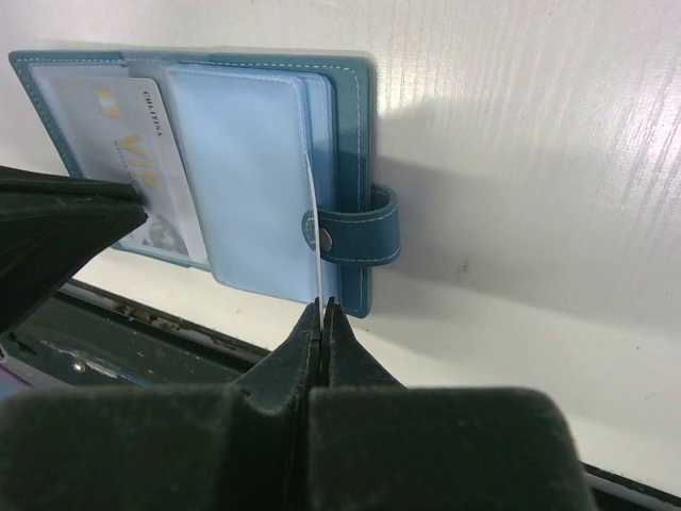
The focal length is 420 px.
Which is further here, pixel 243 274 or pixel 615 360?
pixel 243 274

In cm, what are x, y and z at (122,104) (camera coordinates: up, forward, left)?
(6.3, 16.9, 9.0)

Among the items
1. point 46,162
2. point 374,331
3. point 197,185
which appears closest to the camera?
point 197,185

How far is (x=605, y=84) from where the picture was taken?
0.106 meters

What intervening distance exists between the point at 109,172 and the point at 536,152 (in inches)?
7.28

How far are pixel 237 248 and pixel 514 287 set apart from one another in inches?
4.40

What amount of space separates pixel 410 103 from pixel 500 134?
0.094 ft

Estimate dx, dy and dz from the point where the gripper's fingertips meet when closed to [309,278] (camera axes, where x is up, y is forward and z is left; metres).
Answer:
(0.011, 0.022, 0.008)

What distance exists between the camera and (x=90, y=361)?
0.350 m

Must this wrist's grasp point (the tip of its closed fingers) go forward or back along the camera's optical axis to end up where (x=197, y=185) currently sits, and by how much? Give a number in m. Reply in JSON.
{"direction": "forward", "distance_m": 0.021}

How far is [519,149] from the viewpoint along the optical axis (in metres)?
0.123

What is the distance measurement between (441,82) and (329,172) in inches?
1.78

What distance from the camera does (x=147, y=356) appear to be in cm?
30.6

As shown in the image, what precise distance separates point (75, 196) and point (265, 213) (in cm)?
8.3

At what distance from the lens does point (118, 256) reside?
0.811 feet

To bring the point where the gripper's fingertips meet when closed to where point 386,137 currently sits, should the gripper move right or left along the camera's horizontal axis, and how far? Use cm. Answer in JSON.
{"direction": "right", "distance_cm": 2.0}

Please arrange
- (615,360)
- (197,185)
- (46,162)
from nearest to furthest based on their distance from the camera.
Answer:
(615,360) → (197,185) → (46,162)

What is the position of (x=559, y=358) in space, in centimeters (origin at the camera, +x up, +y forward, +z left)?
(-3.8, 15.8, -8.2)

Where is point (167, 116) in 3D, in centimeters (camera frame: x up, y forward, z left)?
(5.6, 16.6, 7.0)

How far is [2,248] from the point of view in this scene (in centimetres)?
15.4

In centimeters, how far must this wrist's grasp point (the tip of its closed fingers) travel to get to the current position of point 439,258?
4.7

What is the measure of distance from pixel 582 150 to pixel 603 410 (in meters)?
0.108

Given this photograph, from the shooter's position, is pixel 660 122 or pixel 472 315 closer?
pixel 660 122

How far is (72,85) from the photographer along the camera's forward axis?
0.172 metres

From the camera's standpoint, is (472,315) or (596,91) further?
(472,315)

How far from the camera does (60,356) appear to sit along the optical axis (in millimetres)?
375

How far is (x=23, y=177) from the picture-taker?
0.160 metres
